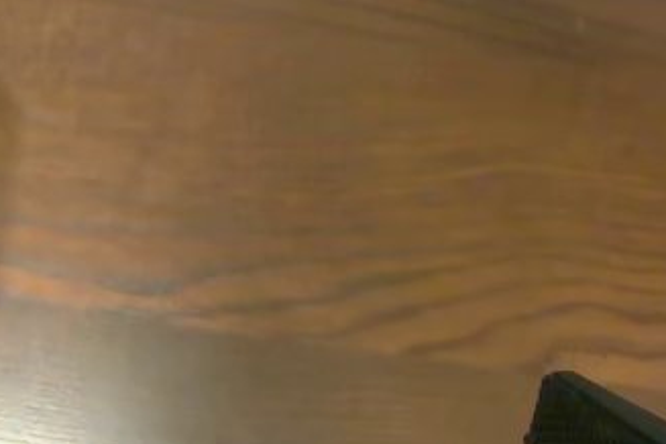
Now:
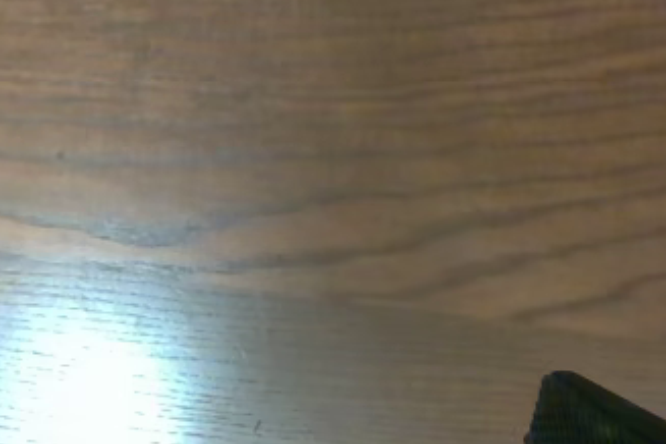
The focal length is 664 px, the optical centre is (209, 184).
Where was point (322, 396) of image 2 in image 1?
[270, 416]
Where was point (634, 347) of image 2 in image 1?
[494, 375]
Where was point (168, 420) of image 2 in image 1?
[146, 440]
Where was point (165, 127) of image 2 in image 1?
[160, 206]
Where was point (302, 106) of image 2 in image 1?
[259, 195]
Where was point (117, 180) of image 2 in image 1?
[120, 244]
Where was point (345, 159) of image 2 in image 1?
[288, 233]
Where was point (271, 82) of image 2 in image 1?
[238, 177]
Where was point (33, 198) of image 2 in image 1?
[53, 256]
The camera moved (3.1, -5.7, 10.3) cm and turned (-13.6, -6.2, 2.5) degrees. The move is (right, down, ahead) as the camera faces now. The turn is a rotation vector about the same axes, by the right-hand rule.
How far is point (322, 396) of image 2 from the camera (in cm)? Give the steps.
Match in image 1: (270, 416)
Lens distortion: small
Without the rotation = (270, 416) rotated by (13.6, 6.2, -2.5) degrees = (345, 248)
Parallax in y = 248 − 396 = -148 px
Pixels from centre = 248 − 184 = 64 px
Depth = (focal length × move down − pixels from centre × move ahead) / parallax = (664 × (-5.7) − 64 × 10.3) / (-148) = (-3784.8 − 659.2) / (-148) = -4444 / (-148) = 30.0 cm
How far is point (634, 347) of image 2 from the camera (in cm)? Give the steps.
Match in image 1: (494, 375)
Lens distortion: small
Without the rotation = (494, 375) rotated by (13.6, 6.2, -2.5) degrees = (576, 204)
Parallax in y = 204 − 347 = -143 px
Pixels from centre = 204 − 184 = 20 px
Depth = (focal length × move down − pixels from centre × move ahead) / parallax = (664 × (-5.7) − 20 × 10.3) / (-143) = (-3784.8 − 206) / (-143) = -3990.8 / (-143) = 27.9 cm
